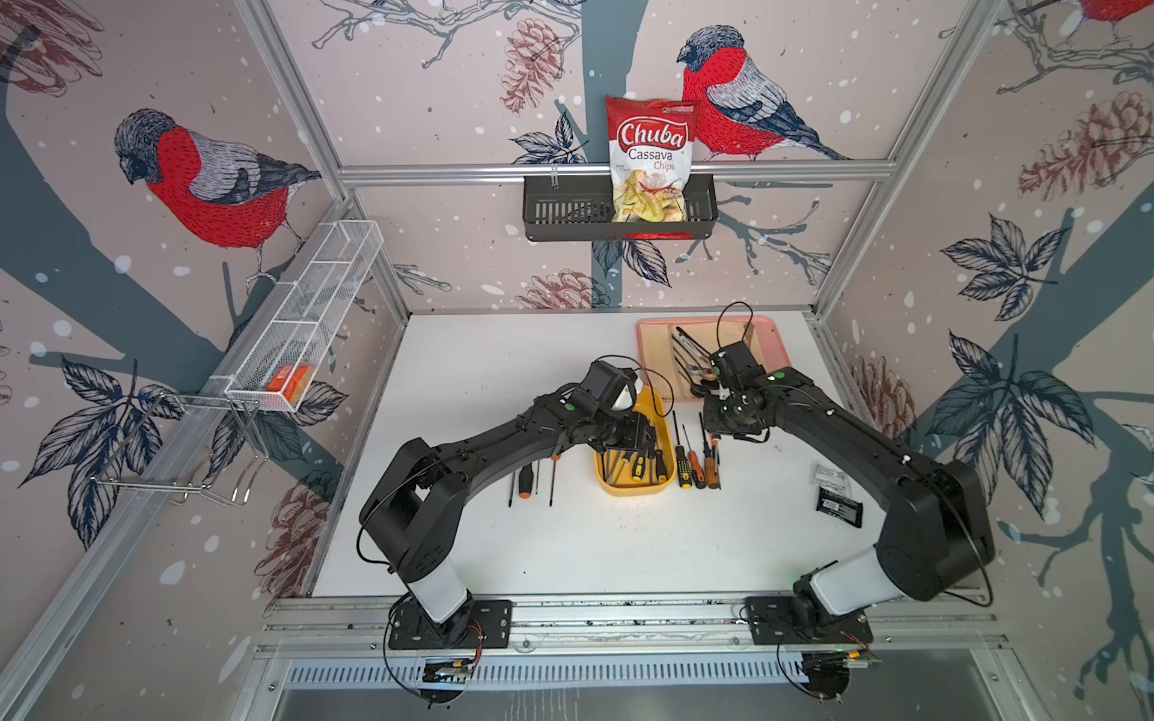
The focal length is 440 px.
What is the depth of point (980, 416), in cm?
77.4
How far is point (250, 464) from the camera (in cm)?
65.5
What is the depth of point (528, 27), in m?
0.780
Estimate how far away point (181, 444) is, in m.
0.570
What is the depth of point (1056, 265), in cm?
64.1
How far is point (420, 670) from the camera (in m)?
0.711
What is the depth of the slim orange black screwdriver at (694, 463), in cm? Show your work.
True span: about 11.7 cm
Opposite edges: (685, 437), (702, 489)
Span in pixels = sqrt((702 - 685)^2 + (489 - 437)^2) = 55 px
Depth = focal length * true span / span in pixels = 440 * 11.7 / 55 = 93.6 cm
